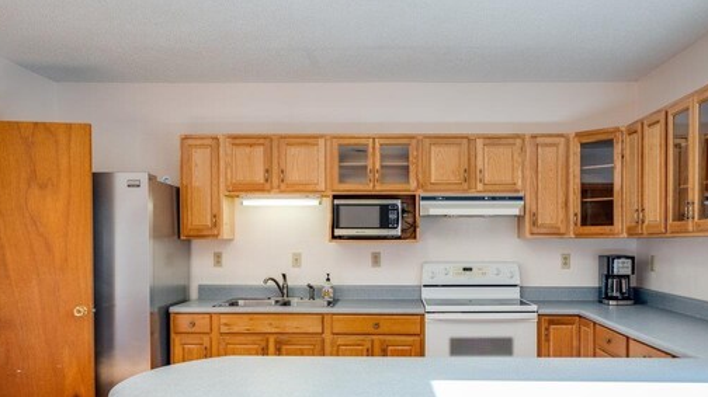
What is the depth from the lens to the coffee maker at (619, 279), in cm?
382.6
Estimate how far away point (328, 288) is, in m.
3.932
